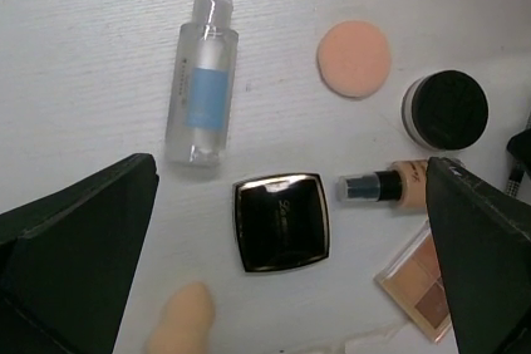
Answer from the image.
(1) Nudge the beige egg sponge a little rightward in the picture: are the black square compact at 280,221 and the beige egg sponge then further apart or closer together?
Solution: closer together
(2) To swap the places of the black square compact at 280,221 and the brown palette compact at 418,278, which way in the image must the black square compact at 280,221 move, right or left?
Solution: right
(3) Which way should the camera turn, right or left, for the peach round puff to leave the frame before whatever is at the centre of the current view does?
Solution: left
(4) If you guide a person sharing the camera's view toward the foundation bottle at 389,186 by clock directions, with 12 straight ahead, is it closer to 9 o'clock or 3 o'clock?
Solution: 3 o'clock
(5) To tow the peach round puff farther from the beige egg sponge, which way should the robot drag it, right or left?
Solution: right
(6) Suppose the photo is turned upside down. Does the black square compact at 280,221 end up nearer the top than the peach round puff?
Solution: yes
